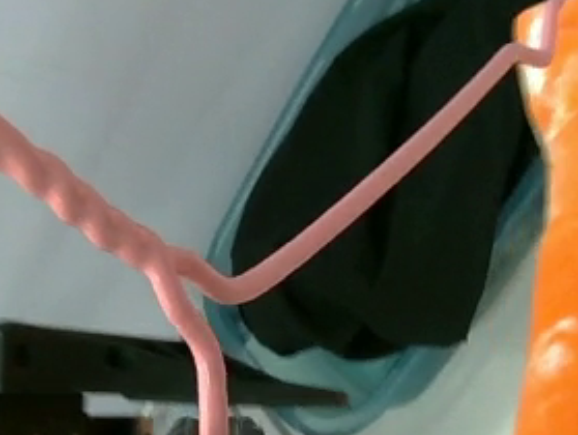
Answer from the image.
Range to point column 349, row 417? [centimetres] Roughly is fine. 58 cm
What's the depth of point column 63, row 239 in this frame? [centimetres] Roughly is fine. 70 cm
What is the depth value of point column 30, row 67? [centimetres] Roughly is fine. 61 cm
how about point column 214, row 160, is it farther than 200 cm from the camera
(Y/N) N
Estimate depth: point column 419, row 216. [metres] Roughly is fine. 0.51 m
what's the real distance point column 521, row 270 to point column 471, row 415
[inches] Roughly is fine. 4 in
